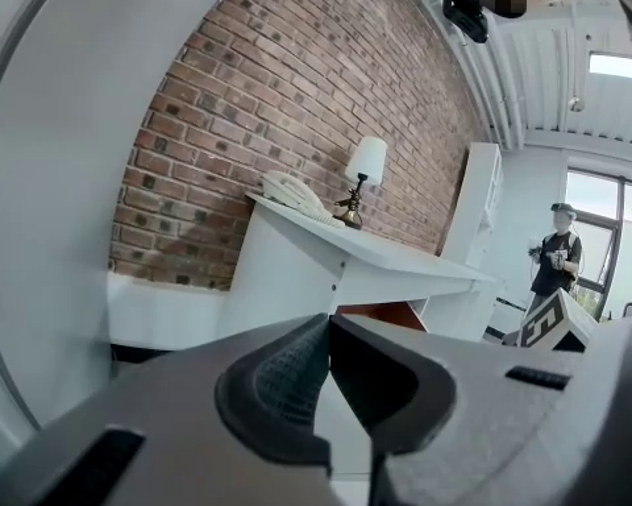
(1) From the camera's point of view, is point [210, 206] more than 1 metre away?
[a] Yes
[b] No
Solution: [b] No
